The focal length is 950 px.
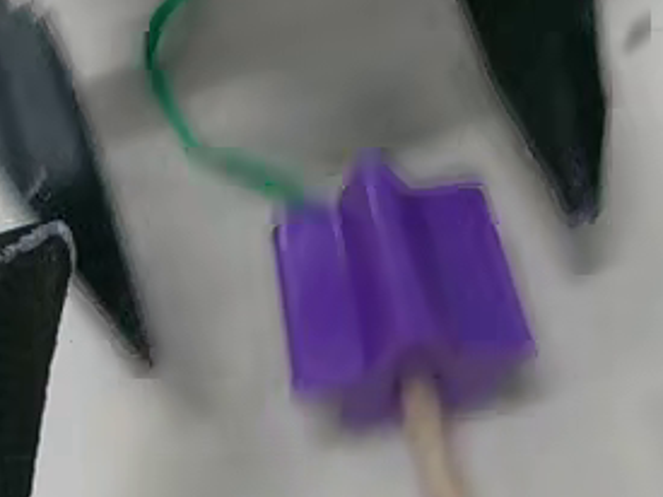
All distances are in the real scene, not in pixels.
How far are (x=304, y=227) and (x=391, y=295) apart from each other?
0.063 feet

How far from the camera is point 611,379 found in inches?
5.23

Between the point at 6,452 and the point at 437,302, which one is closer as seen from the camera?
the point at 6,452

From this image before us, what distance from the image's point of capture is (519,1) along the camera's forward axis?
0.463 ft

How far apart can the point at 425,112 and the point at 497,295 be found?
1.75 inches

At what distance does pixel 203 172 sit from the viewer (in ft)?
0.52

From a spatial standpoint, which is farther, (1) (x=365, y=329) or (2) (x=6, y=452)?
(1) (x=365, y=329)

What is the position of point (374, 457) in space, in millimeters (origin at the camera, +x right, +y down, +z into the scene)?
(6, 28, 133)

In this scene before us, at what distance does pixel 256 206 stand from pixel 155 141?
0.02m

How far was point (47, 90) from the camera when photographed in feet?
0.42

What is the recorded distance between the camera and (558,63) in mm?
135

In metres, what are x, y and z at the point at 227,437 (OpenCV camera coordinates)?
(-0.015, 0.026, 0.135)

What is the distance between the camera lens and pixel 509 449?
13.1cm

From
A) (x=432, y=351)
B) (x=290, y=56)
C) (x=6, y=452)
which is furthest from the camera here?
(x=290, y=56)

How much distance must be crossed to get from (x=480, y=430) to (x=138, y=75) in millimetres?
88

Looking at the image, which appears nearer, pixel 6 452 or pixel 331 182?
pixel 6 452

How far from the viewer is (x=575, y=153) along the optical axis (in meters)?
0.14

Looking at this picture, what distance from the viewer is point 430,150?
15.7cm

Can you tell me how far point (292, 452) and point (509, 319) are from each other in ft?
0.12

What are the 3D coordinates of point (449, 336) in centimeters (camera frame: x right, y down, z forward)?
(1.5, 1.1, 12.4)

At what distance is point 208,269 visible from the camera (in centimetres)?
14.9

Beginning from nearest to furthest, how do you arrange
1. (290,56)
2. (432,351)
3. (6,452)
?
(6,452)
(432,351)
(290,56)
